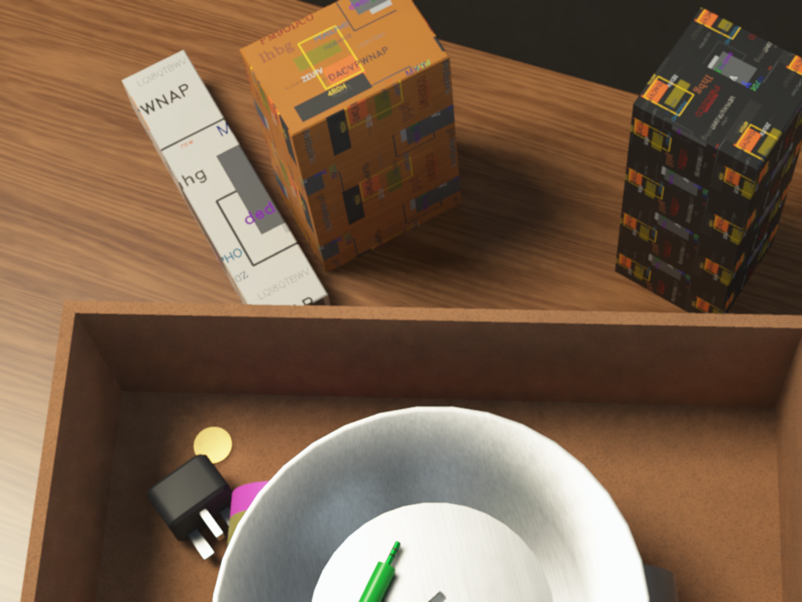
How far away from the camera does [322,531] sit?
2.928 feet

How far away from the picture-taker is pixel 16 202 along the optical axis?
108.0cm

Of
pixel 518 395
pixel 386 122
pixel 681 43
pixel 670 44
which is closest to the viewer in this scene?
pixel 681 43

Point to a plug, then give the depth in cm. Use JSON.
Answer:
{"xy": [380, 578], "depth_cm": 87.2}

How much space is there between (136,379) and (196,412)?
0.133 feet

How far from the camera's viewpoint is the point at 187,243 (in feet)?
3.477

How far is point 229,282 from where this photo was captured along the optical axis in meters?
1.047

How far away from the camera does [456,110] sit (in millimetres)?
1085

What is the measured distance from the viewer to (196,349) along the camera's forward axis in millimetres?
951

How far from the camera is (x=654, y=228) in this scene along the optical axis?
0.951 m

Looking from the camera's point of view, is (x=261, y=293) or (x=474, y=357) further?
(x=261, y=293)

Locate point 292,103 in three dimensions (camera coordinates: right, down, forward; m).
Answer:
(-0.057, -0.105, 0.898)

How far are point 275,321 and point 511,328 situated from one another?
12.6 centimetres

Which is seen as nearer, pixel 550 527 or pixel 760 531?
pixel 550 527

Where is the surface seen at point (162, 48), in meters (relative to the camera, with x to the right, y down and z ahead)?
(-0.157, -0.167, 1.120)

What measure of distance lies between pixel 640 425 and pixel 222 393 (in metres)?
0.247

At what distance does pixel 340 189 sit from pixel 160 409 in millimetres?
175

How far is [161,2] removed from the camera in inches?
44.68
